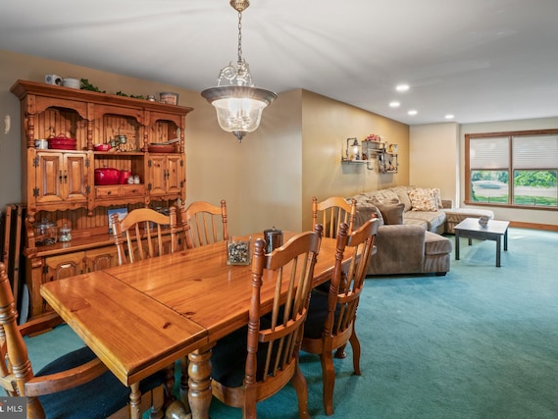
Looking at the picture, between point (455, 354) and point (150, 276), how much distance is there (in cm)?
221

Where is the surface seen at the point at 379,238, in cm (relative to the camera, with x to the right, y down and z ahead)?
(124, 36, 410)

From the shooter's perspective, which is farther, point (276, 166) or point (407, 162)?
point (407, 162)

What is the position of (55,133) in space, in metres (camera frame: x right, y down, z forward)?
(-2.18, -0.74, 3.17)

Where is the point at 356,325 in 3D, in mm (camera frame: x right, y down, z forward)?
(676, 1011, 2889)

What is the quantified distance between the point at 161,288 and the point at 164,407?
0.61 metres

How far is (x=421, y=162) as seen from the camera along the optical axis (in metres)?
8.02

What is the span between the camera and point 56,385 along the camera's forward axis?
111cm

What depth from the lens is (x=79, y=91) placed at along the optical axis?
2963mm

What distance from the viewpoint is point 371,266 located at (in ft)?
13.6

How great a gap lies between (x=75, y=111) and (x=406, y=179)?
7.07 metres

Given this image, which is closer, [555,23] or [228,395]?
[228,395]

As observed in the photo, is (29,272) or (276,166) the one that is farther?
(276,166)

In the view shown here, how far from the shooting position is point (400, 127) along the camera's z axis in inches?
301

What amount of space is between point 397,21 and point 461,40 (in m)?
0.80

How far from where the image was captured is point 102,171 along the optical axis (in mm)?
3301

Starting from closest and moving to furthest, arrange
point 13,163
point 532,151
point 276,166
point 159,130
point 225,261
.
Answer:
1. point 225,261
2. point 13,163
3. point 159,130
4. point 276,166
5. point 532,151

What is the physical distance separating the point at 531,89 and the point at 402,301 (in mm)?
3648

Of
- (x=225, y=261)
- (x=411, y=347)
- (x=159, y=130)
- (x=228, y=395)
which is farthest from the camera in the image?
(x=159, y=130)

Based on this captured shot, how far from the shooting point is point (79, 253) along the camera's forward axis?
2.97 m

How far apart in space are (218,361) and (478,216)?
20.6 ft

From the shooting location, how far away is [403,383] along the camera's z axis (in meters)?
2.10

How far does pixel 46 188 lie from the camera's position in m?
2.87
